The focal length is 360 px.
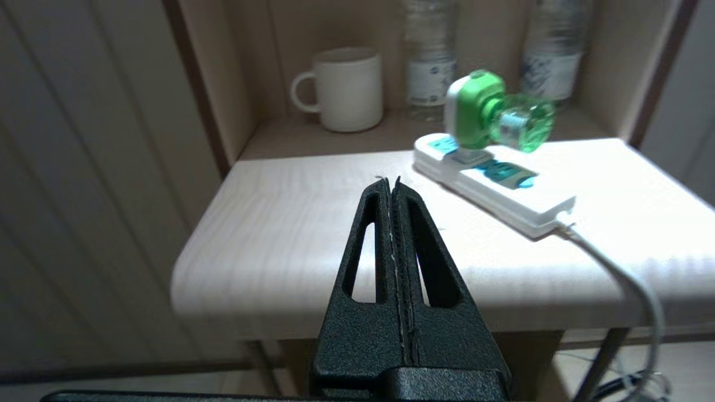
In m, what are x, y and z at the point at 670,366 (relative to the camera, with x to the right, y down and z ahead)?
(0.784, 0.402, 0.899)

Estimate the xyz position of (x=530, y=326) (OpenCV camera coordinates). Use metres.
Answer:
(0.144, 0.100, 0.298)

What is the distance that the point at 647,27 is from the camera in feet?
1.23

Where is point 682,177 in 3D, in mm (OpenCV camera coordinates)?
(633, -55, 696)

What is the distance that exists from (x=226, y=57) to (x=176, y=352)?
0.90m

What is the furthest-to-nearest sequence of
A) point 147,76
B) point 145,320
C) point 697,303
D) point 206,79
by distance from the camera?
1. point 145,320
2. point 147,76
3. point 206,79
4. point 697,303

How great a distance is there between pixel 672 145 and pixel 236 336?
797 mm

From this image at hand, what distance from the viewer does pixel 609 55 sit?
1.419 feet

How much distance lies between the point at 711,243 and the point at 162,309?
996 millimetres

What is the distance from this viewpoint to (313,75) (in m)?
0.49

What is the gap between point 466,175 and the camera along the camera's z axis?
33.9 centimetres

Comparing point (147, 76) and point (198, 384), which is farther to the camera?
point (198, 384)

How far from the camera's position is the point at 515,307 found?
0.29 meters

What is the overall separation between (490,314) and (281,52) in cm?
45.4

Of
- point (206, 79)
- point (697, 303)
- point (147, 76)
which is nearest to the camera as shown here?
point (697, 303)

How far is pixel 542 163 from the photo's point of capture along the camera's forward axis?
393 mm

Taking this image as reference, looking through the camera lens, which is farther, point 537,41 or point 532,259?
point 537,41

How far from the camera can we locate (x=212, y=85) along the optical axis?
422 millimetres

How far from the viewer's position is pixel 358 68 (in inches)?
18.16

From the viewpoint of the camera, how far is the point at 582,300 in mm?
284

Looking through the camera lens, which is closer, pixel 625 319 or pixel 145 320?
pixel 625 319

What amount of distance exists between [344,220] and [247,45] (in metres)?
0.33

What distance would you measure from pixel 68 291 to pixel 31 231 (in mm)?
208
